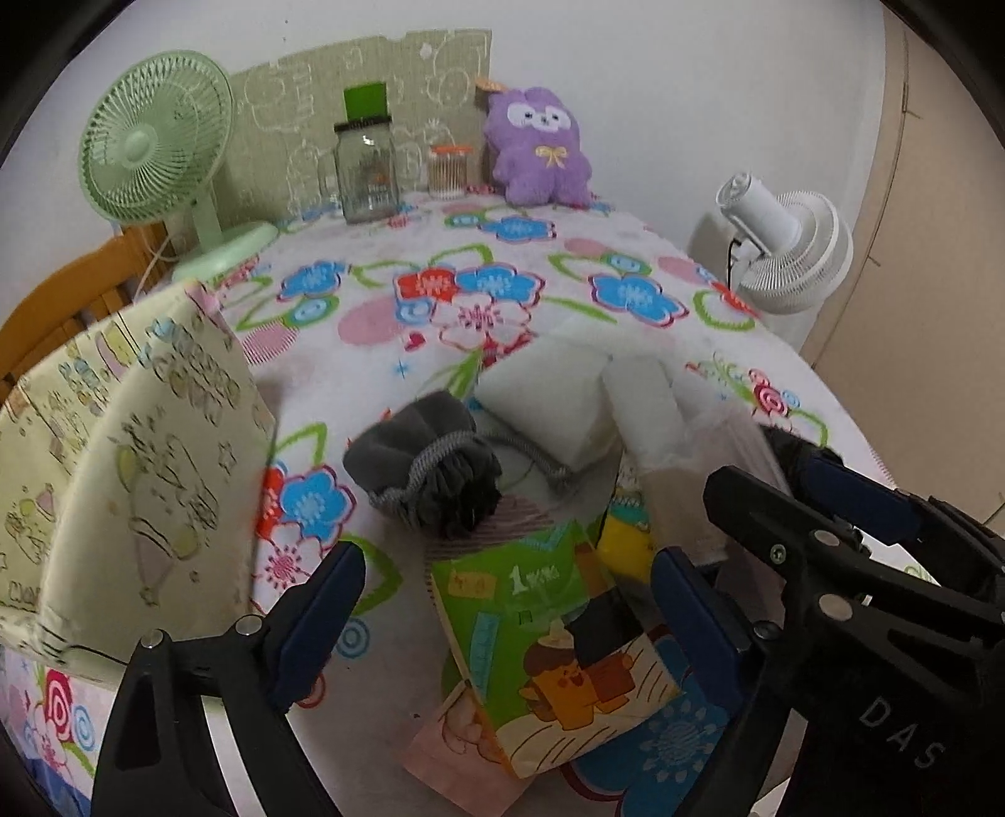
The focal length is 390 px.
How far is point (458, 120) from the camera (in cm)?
43.4
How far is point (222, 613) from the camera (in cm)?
10.0
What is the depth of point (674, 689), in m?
0.086
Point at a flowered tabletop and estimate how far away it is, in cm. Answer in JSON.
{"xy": [376, 352], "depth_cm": 23.0}
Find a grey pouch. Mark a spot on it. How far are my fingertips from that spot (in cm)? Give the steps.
Where the fingertips would meet: at (505, 539), depth ~ 13.1 cm
Grey pouch: at (434, 471), depth ~ 12.9 cm
Ahead = object depth - fingertip depth = 12.9 - 13.1 = -0.2 cm
Right of the fingertips ~ -2.4 cm
Down from the fingertips ~ -2.4 cm
Straight-line distance = sqrt(ahead**2 + right**2 + down**2) = sqrt((-0.2)**2 + (-2.4)**2 + (-2.4)**2) = 3.4 cm
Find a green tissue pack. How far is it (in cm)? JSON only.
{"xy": [553, 633], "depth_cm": 9.8}
